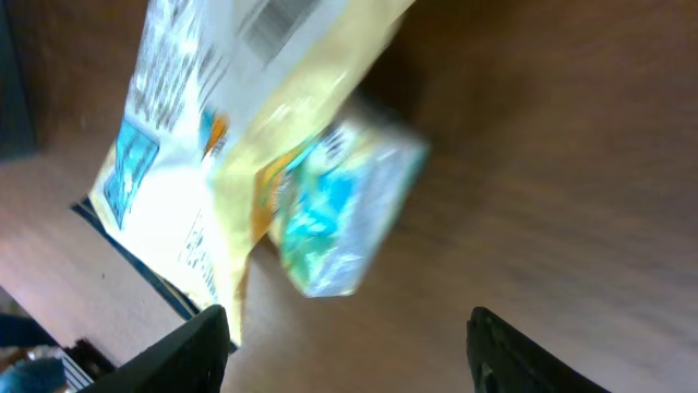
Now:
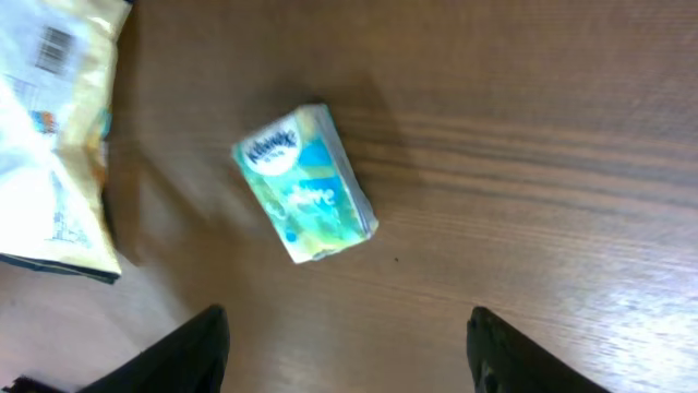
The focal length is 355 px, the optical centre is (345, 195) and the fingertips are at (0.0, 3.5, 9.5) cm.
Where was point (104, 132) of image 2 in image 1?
[296, 164]
